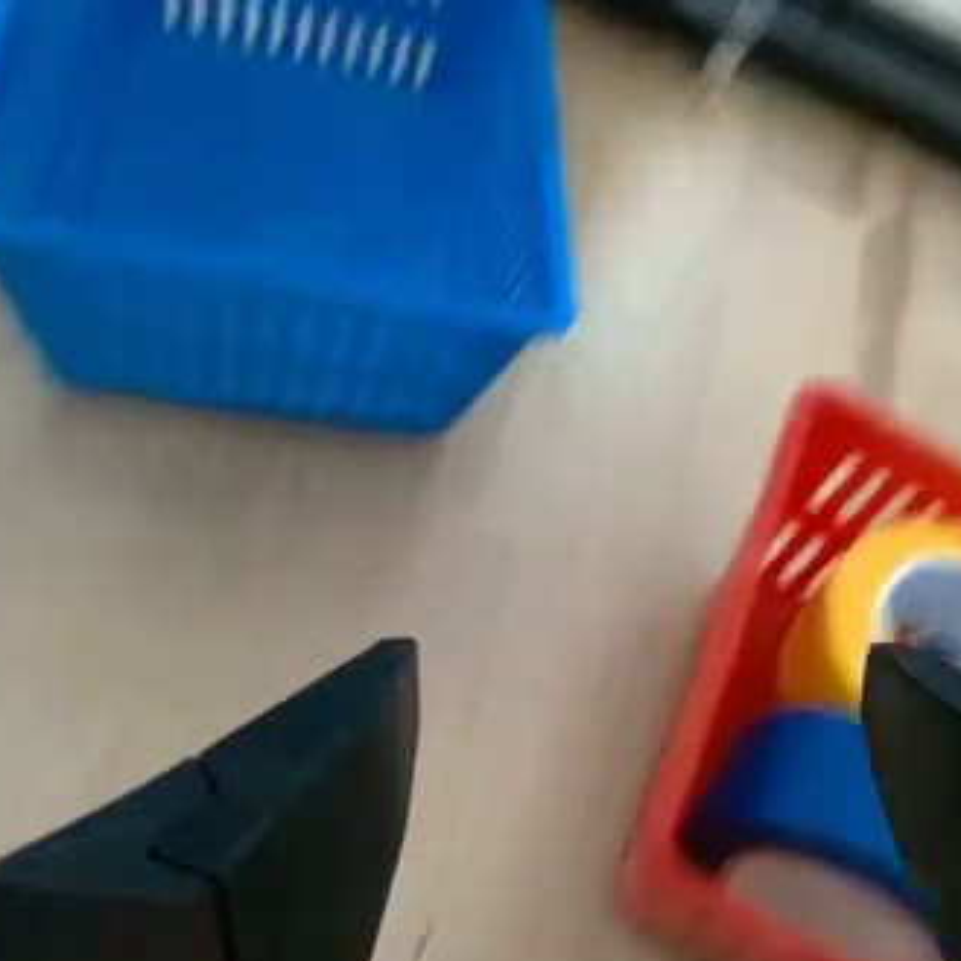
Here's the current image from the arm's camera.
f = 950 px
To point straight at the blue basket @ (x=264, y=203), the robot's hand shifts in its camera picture up.
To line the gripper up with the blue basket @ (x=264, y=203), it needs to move 0.09 metres left.
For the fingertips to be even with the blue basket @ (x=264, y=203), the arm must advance 0.16 metres.
